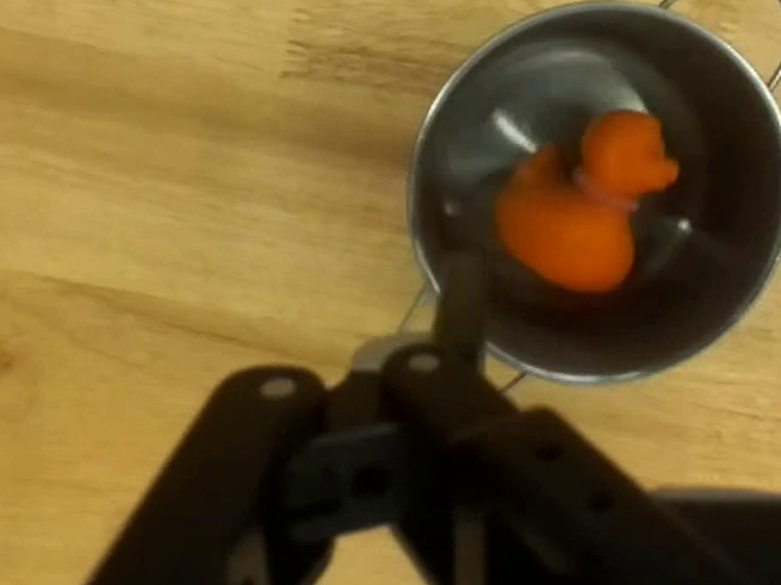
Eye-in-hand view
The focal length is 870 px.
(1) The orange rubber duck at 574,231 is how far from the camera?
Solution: 24.2 cm
